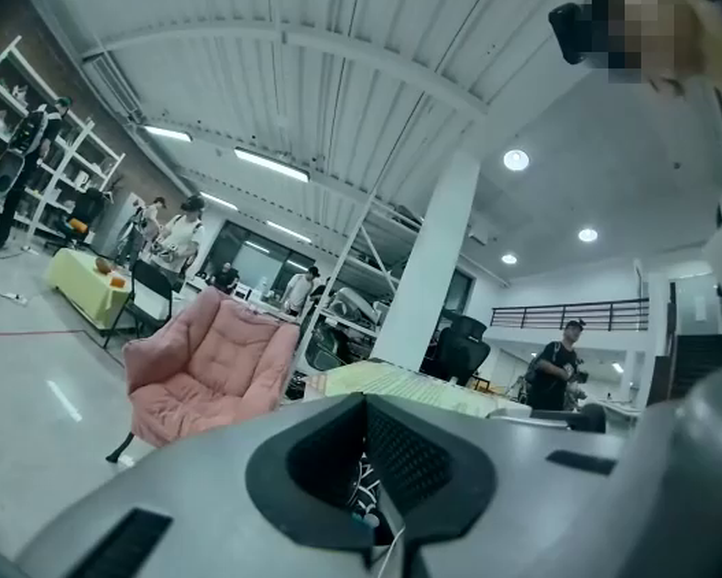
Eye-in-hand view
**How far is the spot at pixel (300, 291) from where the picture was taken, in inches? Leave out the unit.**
154

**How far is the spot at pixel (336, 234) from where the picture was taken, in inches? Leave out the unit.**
200

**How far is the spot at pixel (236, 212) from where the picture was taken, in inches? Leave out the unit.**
207

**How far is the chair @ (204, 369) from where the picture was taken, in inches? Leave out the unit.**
35

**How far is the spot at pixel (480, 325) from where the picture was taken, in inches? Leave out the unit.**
65

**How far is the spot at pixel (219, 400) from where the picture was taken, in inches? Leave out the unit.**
32

